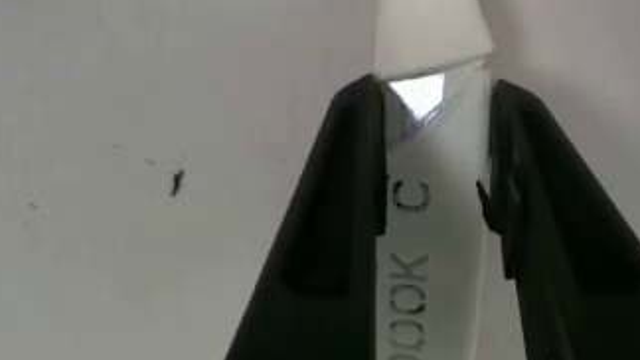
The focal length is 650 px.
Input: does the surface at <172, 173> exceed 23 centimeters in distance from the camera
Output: No
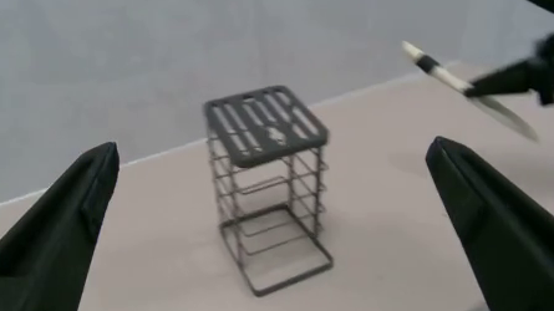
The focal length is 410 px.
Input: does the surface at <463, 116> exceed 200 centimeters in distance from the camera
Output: No
